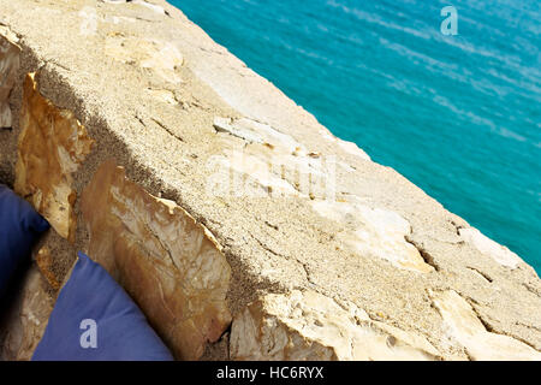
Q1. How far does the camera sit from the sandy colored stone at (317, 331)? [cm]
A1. 132 cm

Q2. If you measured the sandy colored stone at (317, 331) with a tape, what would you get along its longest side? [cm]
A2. 31 cm

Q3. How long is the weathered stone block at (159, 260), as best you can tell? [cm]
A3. 36 cm

